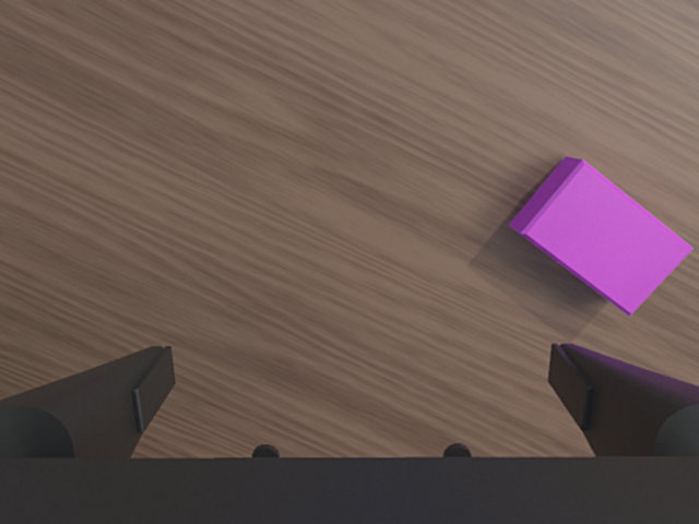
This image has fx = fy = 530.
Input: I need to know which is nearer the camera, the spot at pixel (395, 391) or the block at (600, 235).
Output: The block at (600, 235).
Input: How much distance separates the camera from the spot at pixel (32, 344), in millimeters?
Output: 234 mm.
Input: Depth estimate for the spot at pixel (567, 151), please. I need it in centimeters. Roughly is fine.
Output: 21 cm.
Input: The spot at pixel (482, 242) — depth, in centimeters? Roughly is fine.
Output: 22 cm.
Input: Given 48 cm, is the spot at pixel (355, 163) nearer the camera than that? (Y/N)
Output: Y.
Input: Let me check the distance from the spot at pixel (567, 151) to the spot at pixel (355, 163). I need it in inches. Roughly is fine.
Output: 3 in.
